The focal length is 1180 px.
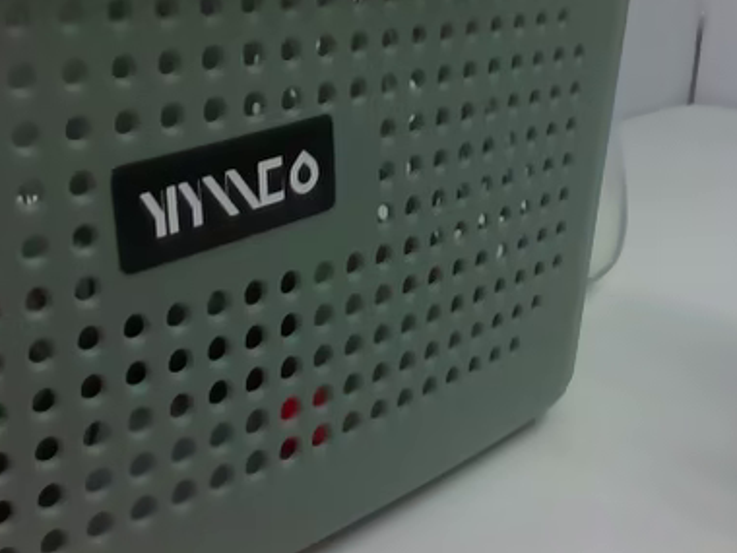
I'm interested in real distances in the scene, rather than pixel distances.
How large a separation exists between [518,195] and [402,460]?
78mm

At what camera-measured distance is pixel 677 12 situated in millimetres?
872

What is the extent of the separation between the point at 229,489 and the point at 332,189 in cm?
7.1

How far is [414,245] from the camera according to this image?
293 millimetres

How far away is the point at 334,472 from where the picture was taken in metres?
0.291

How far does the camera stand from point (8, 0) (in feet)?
0.644

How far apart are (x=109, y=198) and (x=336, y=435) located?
9.4 cm

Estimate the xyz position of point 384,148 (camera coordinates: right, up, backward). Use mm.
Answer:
(4, 30, -273)

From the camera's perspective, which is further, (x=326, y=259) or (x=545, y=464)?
(x=545, y=464)

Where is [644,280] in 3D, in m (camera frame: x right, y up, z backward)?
(0.120, -0.002, -0.519)

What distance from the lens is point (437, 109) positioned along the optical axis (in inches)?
11.19

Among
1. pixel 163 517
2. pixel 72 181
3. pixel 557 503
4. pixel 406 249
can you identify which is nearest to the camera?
pixel 72 181

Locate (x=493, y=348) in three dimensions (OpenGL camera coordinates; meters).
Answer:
(0.035, -0.020, -0.333)

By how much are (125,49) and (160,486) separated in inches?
3.64

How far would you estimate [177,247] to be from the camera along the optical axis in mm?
235

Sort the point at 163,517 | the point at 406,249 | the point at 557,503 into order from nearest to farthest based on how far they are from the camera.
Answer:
the point at 163,517 → the point at 406,249 → the point at 557,503

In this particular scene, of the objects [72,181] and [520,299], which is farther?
[520,299]

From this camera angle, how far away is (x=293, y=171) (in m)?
0.253

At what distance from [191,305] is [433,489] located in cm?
12.4

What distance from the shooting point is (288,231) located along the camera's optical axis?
0.256 meters

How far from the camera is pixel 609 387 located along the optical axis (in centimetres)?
41.3

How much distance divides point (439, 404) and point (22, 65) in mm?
157

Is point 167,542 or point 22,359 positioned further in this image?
point 167,542
